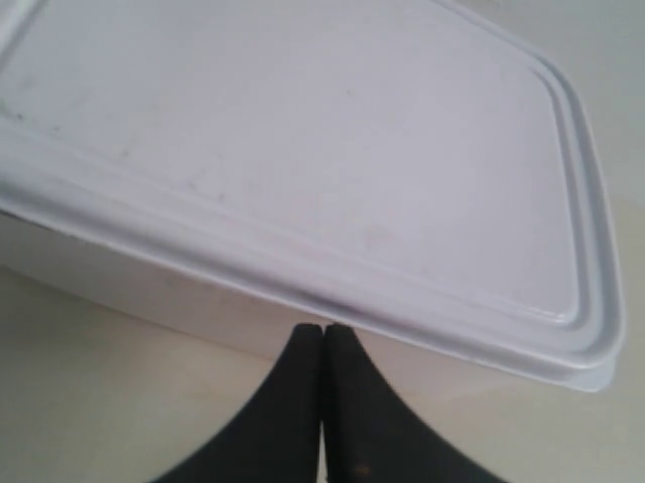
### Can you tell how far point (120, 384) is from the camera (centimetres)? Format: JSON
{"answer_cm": 14.0}

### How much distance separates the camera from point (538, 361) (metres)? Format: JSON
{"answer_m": 0.125}

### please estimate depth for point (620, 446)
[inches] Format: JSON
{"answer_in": 7.6}

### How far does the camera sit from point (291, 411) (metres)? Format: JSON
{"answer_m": 0.078}

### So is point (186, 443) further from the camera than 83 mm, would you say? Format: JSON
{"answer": true}

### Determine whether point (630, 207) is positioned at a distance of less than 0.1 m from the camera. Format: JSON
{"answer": false}

